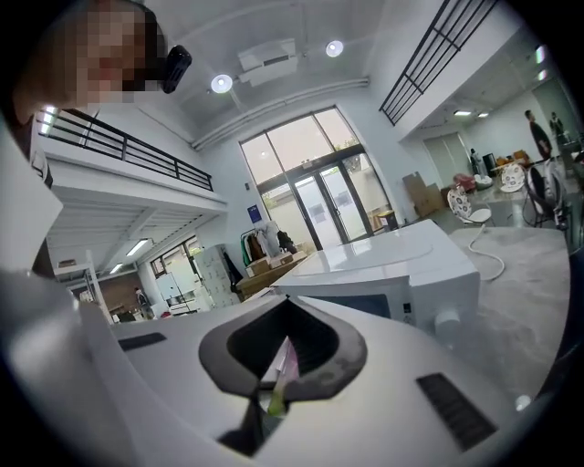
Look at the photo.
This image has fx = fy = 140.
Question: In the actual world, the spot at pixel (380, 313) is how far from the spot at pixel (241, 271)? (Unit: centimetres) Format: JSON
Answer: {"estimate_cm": 384.0}

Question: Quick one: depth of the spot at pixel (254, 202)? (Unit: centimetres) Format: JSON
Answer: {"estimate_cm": 366.7}

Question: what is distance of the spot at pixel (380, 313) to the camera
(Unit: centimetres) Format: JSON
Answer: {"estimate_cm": 20.4}

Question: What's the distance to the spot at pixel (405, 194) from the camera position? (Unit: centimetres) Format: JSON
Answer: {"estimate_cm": 320.1}

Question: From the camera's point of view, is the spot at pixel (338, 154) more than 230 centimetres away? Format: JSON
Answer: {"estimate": true}

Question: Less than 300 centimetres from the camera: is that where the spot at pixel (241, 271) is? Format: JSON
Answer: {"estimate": false}

